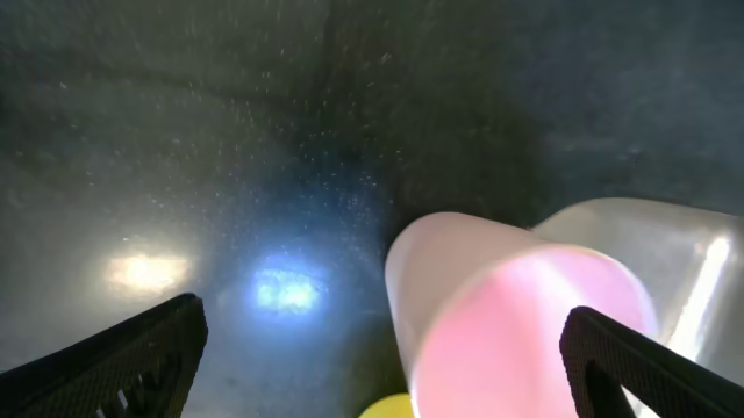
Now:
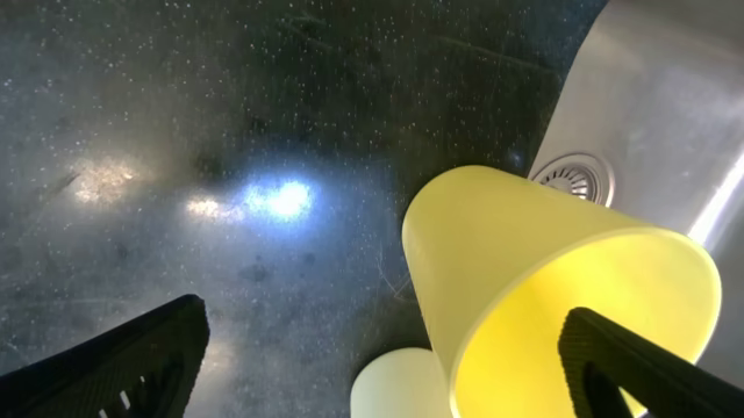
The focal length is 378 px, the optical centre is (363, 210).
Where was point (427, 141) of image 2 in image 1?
[363, 380]
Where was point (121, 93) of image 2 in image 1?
hidden
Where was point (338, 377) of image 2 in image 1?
out of view
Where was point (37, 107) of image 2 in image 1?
hidden
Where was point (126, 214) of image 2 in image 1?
out of view
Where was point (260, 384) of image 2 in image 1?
out of view
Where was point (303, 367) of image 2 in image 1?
out of view
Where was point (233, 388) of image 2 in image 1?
out of view
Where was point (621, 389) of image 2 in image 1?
on the gripper
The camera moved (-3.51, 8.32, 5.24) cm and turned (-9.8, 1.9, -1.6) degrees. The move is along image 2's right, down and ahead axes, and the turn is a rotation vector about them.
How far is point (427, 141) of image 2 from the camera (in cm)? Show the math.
Match in image 1: (363, 380)
Lens distortion: small
With the camera's turn undone = (363, 380) rotated by (9.8, -1.9, 1.6) degrees = (347, 307)
Parallax in y = 307 - 141 = 166 px
Pixels from centre = 307 - 210 = 97 px
Depth = (focal length * move down - pixels from centre * move ahead) / parallax = (378 * 8.32 - 97 * 5.24) / 166 = (3144.96 - 508.28) / 166 = 2636.68 / 166 = 15.9 cm
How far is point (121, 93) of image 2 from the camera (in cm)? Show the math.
Match in image 1: hidden, so can't triangulate
Depth: about 12.6 cm
